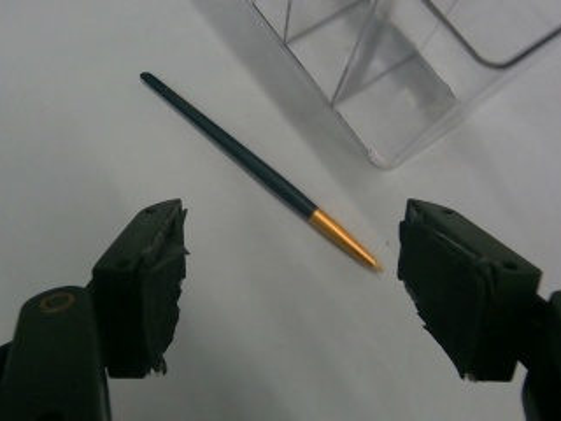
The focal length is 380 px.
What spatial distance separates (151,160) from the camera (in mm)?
181

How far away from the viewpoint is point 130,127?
0.183m

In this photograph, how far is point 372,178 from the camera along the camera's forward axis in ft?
0.614

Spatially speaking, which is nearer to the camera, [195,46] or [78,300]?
[78,300]

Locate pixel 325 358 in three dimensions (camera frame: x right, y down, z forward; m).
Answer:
(0.019, 0.065, 0.168)

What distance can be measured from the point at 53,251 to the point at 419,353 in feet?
0.561

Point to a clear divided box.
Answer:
(402,72)

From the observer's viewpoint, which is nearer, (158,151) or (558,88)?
(158,151)

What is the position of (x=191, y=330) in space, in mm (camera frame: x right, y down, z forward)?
(-39, 53, 166)

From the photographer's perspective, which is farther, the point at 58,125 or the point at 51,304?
the point at 58,125

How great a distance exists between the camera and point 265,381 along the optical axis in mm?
164

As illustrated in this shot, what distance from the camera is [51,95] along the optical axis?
0.184m

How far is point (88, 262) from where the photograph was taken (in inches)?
6.62

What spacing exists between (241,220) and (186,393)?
0.079 metres

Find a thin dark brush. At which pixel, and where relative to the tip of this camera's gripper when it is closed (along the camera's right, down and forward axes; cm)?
(237, 156), offset (-2.3, -3.2, 6.9)

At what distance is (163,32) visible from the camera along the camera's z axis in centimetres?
19.6

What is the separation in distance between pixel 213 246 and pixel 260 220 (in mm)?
25

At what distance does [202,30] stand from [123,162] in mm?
81

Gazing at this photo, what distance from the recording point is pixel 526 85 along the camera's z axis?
20.5 centimetres
